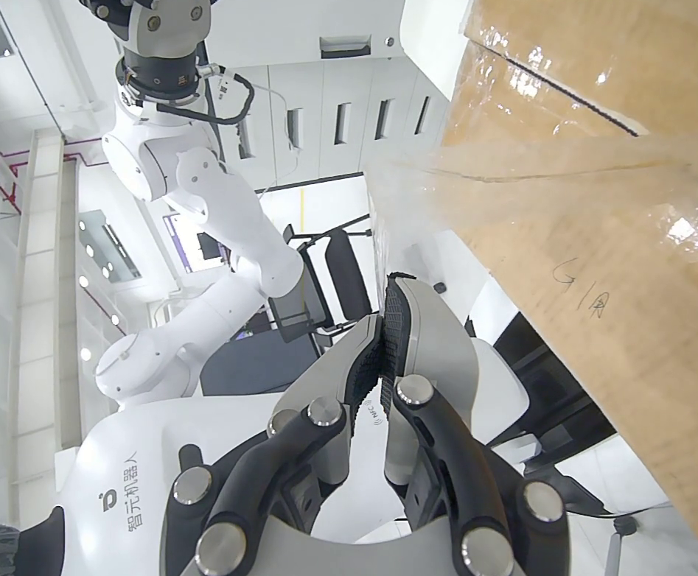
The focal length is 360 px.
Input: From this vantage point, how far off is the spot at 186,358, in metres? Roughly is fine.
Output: 0.58 m
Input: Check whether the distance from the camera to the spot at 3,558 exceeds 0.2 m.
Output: yes
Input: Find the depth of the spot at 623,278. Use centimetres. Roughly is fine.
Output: 17 cm
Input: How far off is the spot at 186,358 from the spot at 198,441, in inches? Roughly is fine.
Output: 8 in
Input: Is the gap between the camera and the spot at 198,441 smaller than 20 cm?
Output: no
